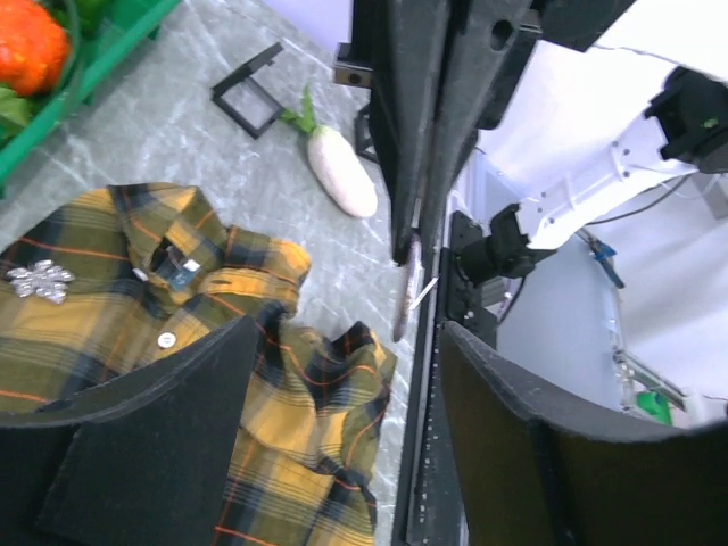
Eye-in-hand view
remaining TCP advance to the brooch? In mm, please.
129 mm
